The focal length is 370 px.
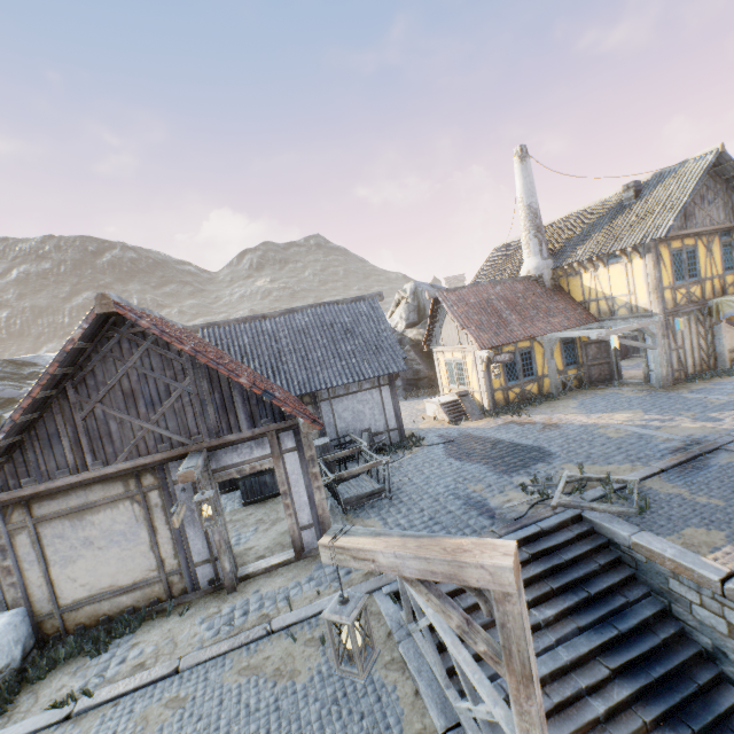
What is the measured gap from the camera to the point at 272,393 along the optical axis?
22.7ft

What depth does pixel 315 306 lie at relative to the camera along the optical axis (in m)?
14.8

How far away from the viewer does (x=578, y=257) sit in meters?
16.9

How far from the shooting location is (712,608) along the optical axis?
5.68 m

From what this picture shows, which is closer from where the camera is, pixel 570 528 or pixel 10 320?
pixel 570 528

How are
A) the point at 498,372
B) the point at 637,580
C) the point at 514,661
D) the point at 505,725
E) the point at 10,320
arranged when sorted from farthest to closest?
the point at 10,320 → the point at 498,372 → the point at 637,580 → the point at 505,725 → the point at 514,661

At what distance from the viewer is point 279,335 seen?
13.8m

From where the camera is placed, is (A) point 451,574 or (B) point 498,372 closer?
(A) point 451,574

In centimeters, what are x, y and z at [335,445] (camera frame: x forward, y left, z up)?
(1338, 115, -286)

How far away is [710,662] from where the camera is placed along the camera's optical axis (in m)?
5.87

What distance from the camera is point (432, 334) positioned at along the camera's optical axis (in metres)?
19.2

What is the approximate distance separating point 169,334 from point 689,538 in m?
9.74

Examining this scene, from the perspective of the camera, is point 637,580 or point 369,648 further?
point 637,580

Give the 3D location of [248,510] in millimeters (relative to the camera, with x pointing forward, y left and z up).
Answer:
(11117, 3596, -4360)

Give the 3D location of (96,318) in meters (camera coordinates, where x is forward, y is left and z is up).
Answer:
(6.08, 4.48, 0.81)

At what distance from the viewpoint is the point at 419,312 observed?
24.7m

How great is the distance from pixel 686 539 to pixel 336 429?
32.5ft

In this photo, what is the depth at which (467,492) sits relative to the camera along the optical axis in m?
9.55

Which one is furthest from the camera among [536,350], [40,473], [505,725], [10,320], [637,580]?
[10,320]

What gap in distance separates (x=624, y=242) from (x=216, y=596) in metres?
18.3

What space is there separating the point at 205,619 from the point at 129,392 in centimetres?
441

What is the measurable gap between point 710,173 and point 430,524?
59.1ft

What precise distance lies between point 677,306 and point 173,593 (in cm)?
1935
